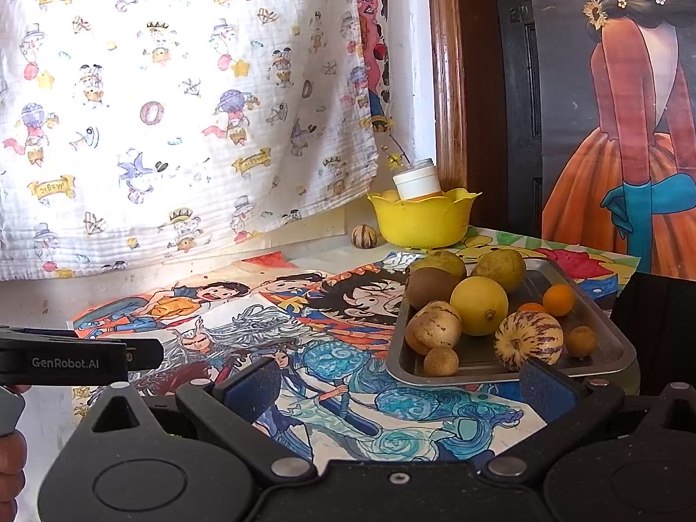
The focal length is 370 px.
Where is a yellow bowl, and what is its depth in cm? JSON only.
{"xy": [421, 221], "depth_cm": 64.0}
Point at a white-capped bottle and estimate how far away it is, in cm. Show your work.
Position in the image: (417, 181)
Endpoints: (395, 186), (437, 174)
Size in pixels = √((437 − 395)² + (186 − 174)²) = 44 px
Actual size ≈ 7.9 cm
Depth = focal length × actual size / size in pixels = 370 × 7.9 / 44 = 66.4 cm
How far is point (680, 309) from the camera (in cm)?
72.5
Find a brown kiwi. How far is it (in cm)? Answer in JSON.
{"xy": [432, 288], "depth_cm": 37.9}
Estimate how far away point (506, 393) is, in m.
0.247
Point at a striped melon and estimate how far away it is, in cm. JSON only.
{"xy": [528, 340], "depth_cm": 25.2}
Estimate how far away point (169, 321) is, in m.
0.386
